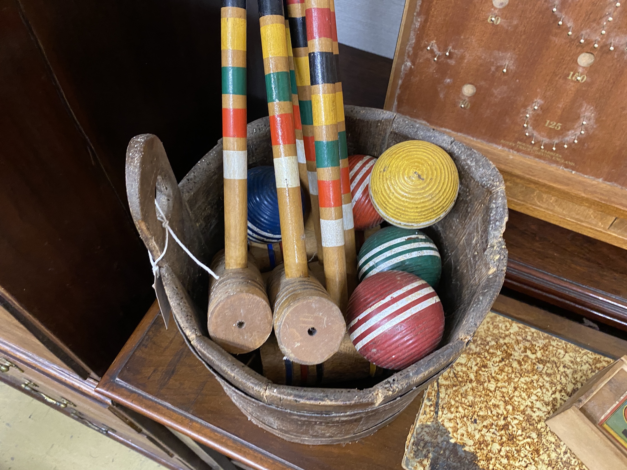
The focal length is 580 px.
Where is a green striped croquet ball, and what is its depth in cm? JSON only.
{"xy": [400, 254], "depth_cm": 57.8}
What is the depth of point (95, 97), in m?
0.533
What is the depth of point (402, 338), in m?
0.503
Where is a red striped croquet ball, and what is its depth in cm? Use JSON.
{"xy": [395, 319], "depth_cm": 50.6}
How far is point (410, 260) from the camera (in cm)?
57.8
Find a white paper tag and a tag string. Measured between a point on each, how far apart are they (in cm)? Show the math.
White paper tag: pixel (162, 298), depth ≈ 51.0 cm
Tag string: pixel (177, 241), depth ≈ 50.7 cm
Difference in the image plane ≈ 5.3 cm
Depth difference = 51.0 - 50.7 = 0.3 cm
Distance = √(difference in the image plane² + depth difference²) = √(5.3² + 0.3²) = 5.3 cm
